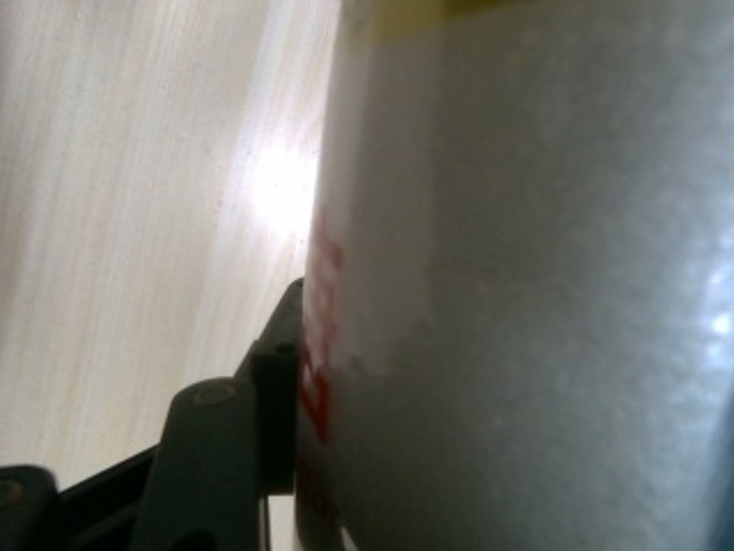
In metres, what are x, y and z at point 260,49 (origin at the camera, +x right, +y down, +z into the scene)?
(-0.048, -0.102, 0.227)

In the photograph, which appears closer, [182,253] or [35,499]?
[35,499]

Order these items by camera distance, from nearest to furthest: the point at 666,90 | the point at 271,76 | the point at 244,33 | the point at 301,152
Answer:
1. the point at 666,90
2. the point at 244,33
3. the point at 271,76
4. the point at 301,152

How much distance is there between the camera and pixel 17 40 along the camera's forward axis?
0.140 meters

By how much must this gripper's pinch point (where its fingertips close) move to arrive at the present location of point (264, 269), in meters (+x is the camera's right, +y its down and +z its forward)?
(-0.070, -0.010, 0.165)

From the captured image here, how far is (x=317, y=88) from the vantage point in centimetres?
27.7

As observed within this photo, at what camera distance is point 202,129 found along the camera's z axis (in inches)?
8.22

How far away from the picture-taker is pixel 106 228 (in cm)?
18.0

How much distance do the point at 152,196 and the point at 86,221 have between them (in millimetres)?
28

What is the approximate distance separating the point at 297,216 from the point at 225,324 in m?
0.075

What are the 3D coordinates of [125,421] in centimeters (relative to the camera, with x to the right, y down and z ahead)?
(-10.1, 6.1, 21.3)

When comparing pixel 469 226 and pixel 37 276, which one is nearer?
pixel 469 226

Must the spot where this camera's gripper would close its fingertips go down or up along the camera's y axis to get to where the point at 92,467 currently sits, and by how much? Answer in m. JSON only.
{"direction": "down", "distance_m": 0.070}

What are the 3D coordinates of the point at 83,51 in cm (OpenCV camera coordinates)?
(-8.7, -6.9, 15.7)

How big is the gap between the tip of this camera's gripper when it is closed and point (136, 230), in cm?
13.2

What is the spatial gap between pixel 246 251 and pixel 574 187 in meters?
0.222

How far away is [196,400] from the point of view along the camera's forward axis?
0.079m

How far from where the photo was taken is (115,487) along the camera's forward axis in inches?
2.88

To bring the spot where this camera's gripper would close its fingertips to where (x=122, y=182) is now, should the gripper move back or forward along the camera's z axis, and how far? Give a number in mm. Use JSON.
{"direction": "forward", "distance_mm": 69}

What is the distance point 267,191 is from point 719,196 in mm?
232

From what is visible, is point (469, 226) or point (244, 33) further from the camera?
point (244, 33)

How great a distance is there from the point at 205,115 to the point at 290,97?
0.061 m

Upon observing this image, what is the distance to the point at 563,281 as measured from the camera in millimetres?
52

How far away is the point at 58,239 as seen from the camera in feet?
0.544

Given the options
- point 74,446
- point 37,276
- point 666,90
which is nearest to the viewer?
point 666,90

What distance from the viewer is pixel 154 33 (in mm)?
177

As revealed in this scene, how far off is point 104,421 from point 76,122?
115mm
